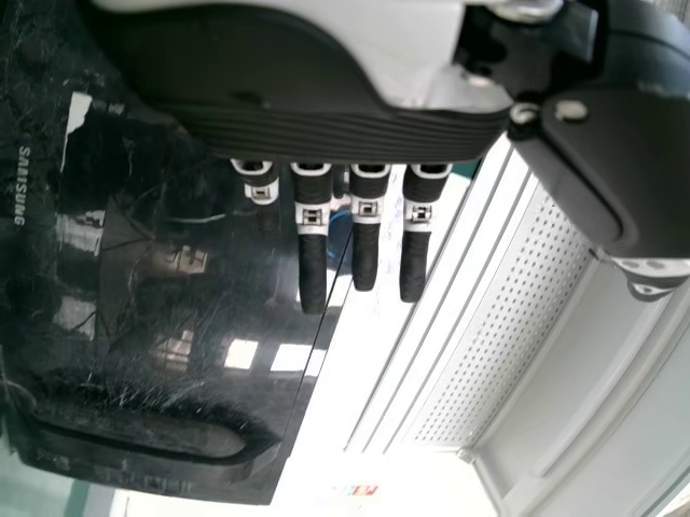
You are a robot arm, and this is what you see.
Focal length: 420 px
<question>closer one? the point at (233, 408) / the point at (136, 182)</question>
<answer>the point at (136, 182)</answer>
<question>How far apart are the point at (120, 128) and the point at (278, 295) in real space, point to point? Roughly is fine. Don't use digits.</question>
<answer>one hundred thirty-eight millimetres</answer>
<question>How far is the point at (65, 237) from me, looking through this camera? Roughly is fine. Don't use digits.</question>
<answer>two hundred thirteen millimetres</answer>
